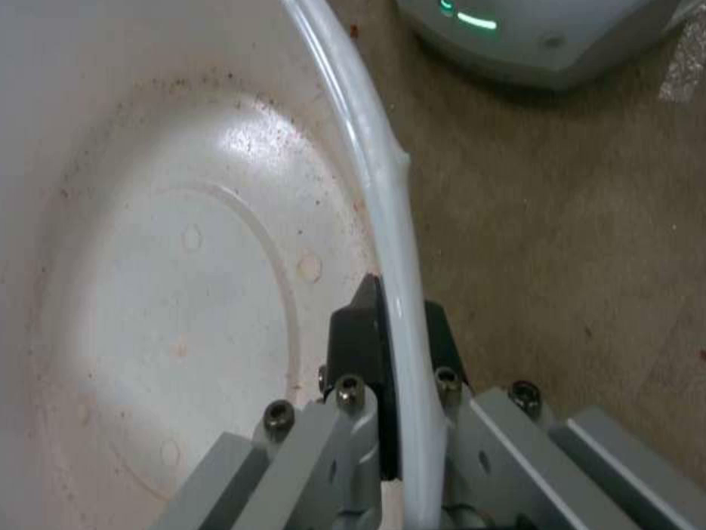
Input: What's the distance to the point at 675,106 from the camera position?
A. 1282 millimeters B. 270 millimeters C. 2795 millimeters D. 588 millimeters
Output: D
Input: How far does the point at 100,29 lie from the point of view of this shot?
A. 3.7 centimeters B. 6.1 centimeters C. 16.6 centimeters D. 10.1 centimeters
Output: C
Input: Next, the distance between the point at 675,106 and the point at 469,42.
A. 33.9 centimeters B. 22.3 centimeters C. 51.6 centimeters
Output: A
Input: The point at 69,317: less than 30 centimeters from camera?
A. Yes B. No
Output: A
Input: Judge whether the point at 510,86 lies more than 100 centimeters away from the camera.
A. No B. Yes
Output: A
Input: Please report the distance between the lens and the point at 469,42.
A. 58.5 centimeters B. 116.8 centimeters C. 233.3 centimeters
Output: A
